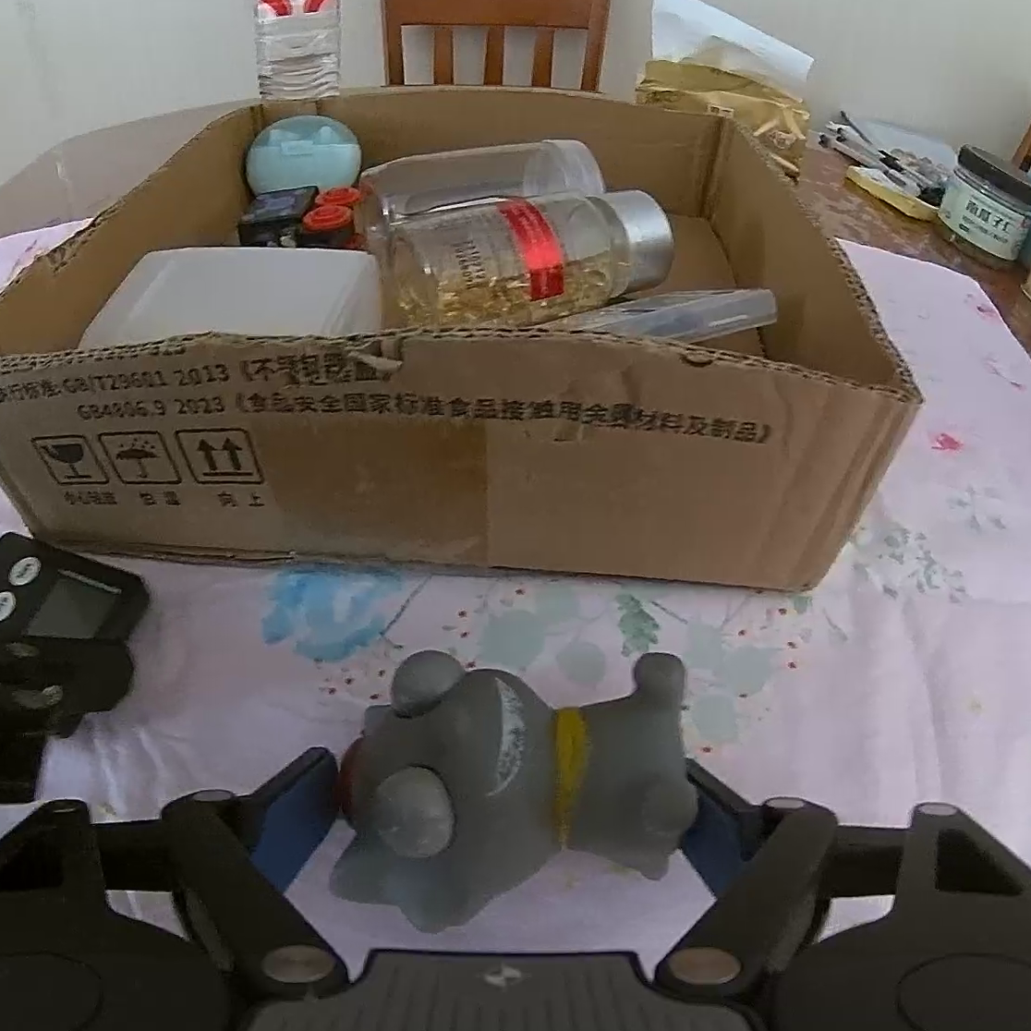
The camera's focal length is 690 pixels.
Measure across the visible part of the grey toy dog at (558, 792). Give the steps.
Real size ≈ 6.3 cm
Edges: (343, 790), (695, 794)
Apparent size = √((695 − 343)² + (794 − 790)²) = 352 px
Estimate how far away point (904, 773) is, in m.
0.16
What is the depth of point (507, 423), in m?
0.14
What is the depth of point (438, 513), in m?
0.17
